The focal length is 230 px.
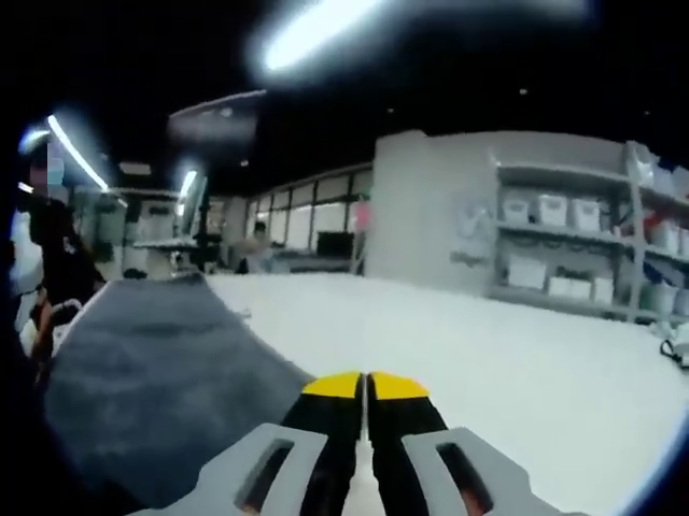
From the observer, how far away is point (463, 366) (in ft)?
0.890

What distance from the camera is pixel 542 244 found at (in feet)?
6.216

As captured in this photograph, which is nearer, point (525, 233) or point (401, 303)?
point (401, 303)

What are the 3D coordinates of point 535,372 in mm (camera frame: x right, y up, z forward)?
(252, -150, 228)

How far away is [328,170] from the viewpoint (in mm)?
4246

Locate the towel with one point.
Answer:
[140,366]

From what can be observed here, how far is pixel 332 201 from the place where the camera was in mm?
4434

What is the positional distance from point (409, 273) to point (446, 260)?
51.1cm

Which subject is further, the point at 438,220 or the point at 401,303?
the point at 438,220

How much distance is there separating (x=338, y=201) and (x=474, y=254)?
282.5 cm

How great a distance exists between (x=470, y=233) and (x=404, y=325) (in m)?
2.393

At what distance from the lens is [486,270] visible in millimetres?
2325

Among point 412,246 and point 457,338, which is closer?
point 457,338

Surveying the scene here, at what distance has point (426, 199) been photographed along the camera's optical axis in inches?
108.13

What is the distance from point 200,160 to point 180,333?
30.73 inches

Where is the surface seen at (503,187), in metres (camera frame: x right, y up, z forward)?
(1.641, 0.919, 2.113)

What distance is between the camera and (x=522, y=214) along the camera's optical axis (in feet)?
5.497

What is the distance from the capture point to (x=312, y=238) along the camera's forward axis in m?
4.750
